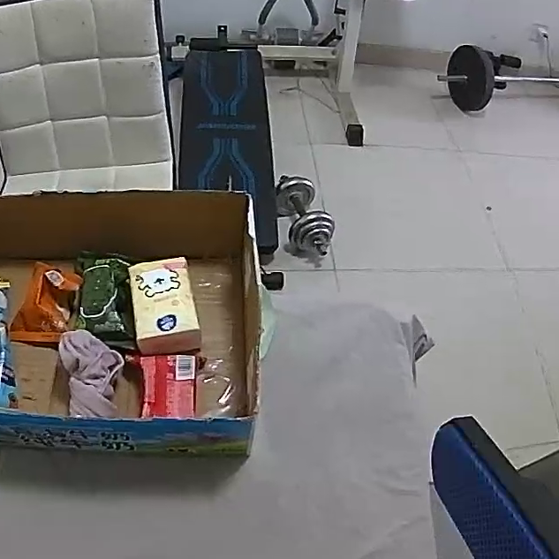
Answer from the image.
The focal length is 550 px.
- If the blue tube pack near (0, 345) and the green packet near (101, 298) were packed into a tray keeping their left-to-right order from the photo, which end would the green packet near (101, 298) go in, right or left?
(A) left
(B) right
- (B) right
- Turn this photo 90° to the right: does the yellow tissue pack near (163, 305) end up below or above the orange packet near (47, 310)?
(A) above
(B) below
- (B) below
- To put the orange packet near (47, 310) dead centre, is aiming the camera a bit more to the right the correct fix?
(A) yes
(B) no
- (B) no
